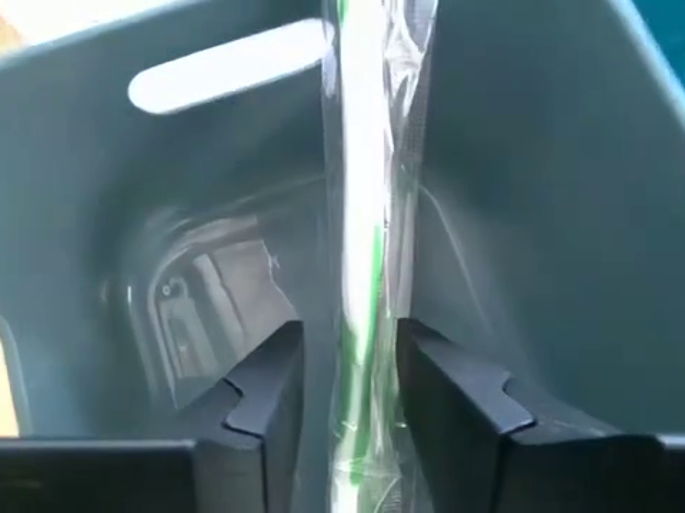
Which is further off, the point at column 0, row 70 or the grey bin at column 62, row 271?

That would be the grey bin at column 62, row 271.

Which is further off, the point at column 214, row 230 or the point at column 408, row 418?

That would be the point at column 214, row 230.

Which is further off, the point at column 306, row 107 or the point at column 473, row 476?

That would be the point at column 306, row 107.

Which is further off, the point at column 645, row 103 or the point at column 107, row 381?

That would be the point at column 107, row 381.

How far from the point at column 306, row 107 is the grey bin at column 62, row 271?

Looks like 3.0 inches.

Estimate the true distance between the point at column 473, row 476 and the point at column 0, row 70.

That's roughly 4.2 inches.

